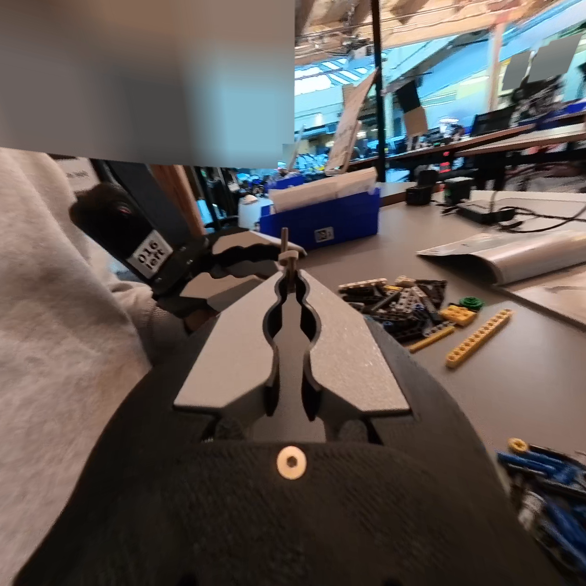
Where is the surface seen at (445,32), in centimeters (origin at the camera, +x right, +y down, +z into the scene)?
(306.2, -521.6, 492.9)

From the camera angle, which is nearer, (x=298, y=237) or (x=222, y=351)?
(x=222, y=351)

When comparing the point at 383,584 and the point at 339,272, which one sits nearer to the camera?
the point at 383,584

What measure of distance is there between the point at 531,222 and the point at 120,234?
2.086 ft

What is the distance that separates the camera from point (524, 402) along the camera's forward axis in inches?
6.77

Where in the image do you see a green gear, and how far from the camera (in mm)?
(471, 302), 272 mm

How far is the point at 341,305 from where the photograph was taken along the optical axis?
0.103m

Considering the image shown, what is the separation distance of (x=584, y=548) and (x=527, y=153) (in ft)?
8.326

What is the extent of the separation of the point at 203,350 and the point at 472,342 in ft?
0.774

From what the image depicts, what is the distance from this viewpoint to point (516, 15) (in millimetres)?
4810

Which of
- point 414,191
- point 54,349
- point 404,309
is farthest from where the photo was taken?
point 414,191

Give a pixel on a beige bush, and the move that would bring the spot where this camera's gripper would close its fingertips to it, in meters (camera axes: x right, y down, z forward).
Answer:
(287,255), offset (-0.003, -0.009, 0.002)

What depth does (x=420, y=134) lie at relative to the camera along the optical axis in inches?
94.40

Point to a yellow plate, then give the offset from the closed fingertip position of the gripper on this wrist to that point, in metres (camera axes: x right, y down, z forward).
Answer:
[458, 314], offset (0.173, 0.037, 0.104)

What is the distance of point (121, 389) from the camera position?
191 mm

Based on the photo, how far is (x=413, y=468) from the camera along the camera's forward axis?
4.9 cm

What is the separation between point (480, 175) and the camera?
6.947ft

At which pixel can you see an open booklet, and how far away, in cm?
[507,257], 29.0 cm

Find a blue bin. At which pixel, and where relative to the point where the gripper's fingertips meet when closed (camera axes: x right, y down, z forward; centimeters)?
(320,218), offset (6.1, -15.2, 40.0)

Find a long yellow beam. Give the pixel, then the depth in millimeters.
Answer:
(479, 338), 222 millimeters

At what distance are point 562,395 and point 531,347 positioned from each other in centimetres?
5.2

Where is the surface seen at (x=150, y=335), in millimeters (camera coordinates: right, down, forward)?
(-172, 51, 296)

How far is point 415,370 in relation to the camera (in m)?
0.075
